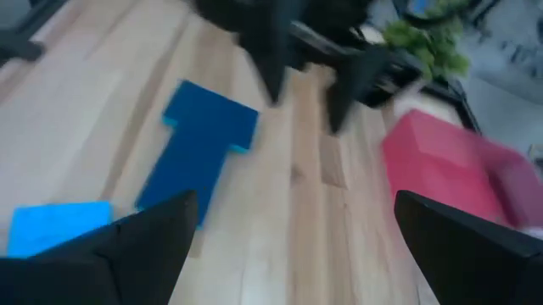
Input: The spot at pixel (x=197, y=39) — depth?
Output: It's roughly 0.417 m from the lens.
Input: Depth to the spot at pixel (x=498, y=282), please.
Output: The depth is 0.064 m.
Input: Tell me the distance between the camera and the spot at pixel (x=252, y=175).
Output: 0.323 m or so.
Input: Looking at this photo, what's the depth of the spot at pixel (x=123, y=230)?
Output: 0.071 m.
